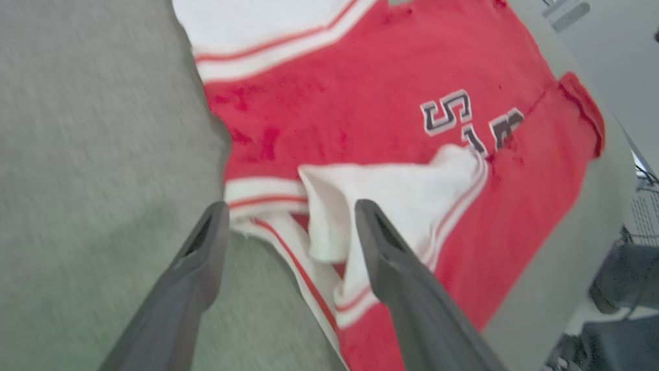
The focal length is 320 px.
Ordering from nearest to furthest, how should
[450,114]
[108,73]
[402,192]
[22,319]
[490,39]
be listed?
[22,319] < [108,73] < [402,192] < [450,114] < [490,39]

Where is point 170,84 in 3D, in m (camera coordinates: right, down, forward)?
(-0.093, -0.059, 0.176)

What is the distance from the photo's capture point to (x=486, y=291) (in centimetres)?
24.3

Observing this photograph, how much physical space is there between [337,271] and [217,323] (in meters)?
0.069

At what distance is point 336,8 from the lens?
0.253 m

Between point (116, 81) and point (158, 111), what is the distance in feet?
0.097

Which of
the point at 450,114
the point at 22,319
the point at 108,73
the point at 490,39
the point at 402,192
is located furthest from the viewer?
the point at 490,39

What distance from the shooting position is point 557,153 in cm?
33.6

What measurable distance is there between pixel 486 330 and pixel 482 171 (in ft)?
0.373

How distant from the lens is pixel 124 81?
165 mm

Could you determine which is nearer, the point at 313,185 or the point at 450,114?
the point at 313,185

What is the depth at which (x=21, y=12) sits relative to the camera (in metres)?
0.153

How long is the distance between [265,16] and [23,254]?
0.198m

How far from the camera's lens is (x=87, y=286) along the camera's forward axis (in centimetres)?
12.9

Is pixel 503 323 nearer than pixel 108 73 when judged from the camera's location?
No

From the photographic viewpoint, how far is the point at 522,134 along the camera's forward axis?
316mm

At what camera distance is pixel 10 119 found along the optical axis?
0.134 metres

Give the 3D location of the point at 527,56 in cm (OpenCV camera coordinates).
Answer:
(23.5, -15.4, 39.0)

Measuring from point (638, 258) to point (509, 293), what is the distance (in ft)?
2.374

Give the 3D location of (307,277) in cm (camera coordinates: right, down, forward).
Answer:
(-1.2, 4.9, 17.5)

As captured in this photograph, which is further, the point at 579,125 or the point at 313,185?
the point at 579,125

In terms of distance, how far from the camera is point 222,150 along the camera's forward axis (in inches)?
6.91
